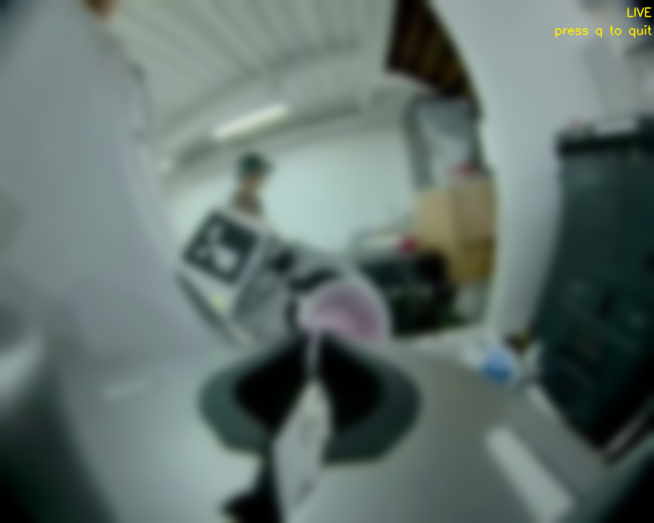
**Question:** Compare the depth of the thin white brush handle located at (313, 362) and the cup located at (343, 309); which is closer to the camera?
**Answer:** the thin white brush handle

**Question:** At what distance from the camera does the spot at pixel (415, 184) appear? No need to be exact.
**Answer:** Roughly 1.6 metres.

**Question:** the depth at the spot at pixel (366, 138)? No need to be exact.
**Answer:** 2.5 metres.

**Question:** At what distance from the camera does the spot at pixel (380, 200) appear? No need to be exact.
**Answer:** Estimated at 2.8 metres.

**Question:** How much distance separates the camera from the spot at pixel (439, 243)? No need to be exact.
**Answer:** 0.8 metres, roughly.

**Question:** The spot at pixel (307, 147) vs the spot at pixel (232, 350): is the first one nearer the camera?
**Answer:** Nope.

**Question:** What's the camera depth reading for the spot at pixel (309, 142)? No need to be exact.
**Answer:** 2.7 metres.

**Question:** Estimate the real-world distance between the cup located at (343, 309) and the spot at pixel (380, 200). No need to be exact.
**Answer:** Just about 3.0 metres.

